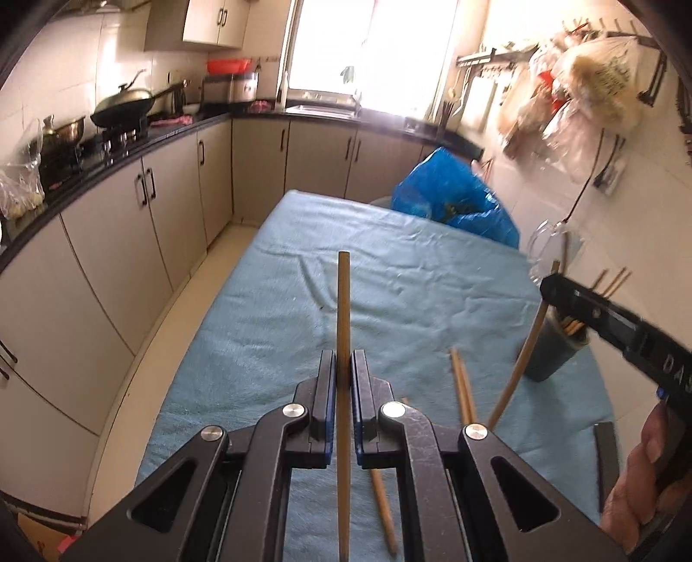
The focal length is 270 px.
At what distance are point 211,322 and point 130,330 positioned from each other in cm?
86.8

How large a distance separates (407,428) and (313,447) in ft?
0.09

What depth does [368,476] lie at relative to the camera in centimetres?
19.7

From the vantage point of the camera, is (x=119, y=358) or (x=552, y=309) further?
(x=119, y=358)

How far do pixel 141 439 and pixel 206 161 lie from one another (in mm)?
1299

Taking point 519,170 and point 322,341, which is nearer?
point 322,341

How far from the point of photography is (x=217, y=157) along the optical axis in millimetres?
1211

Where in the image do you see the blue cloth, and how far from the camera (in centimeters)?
(389, 281), 40.0 centimeters

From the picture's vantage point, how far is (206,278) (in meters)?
1.30

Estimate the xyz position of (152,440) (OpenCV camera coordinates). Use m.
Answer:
(-0.180, 0.142, 0.171)

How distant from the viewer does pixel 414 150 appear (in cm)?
127.3

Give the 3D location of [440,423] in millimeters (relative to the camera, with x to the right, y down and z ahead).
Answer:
(105, 144, 247)

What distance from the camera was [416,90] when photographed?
1.49 meters

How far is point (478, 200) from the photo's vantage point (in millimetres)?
761

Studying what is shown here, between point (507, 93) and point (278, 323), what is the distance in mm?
1357

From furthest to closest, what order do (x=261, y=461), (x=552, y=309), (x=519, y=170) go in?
1. (x=519, y=170)
2. (x=552, y=309)
3. (x=261, y=461)

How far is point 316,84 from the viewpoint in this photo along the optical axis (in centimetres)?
154.7

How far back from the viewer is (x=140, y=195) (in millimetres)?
710
